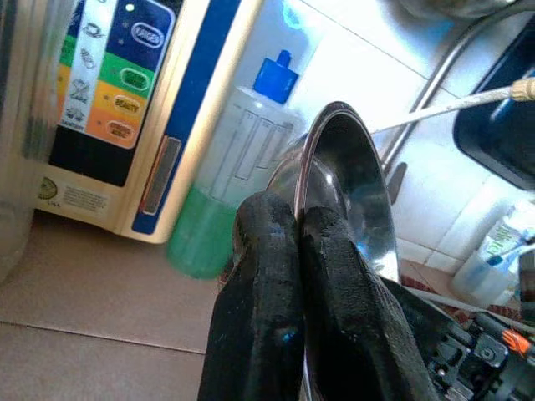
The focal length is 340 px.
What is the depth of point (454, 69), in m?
0.47
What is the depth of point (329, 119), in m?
0.15
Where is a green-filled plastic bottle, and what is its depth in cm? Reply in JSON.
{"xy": [255, 127], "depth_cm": 25.7}
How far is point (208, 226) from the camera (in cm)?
29.0
